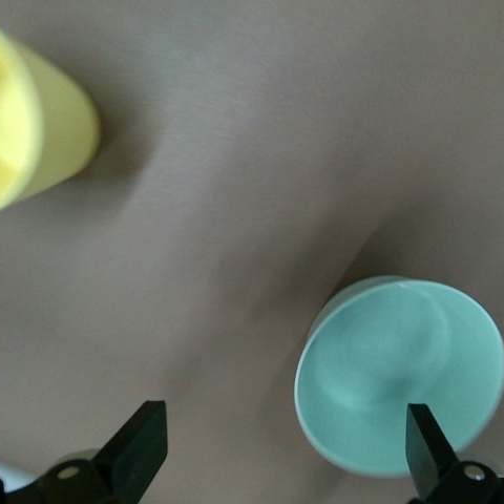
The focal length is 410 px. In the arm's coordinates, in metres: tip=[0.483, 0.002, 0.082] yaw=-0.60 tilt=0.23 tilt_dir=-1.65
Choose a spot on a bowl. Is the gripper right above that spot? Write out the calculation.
Bowl: at (400, 373)
Where the gripper would land: (280, 323)
Error right in the picture ≈ 0.073 m
Error up in the picture ≈ -0.037 m
Picture right, in the arm's axes = (cos(yaw), sin(yaw)) = (cos(-0.60), sin(-0.60)) = (0.825, -0.565)
Picture up, in the arm's axes = (-sin(yaw), cos(yaw)) = (0.565, 0.825)
Move = error right * picture right + error up * picture up = 0.073 * (0.825, -0.565) + (-0.037) * (0.565, 0.825) = (0.039, -0.072) m
New position = tip + move = (0.483, 0.002) + (0.039, -0.072) = (0.522, -0.070) m
Distance to move = sqrt(0.039^2 + (-0.072)^2) = 0.082 m
Lined up (within 0.02 m)? 0.082 >= 0.02, so no
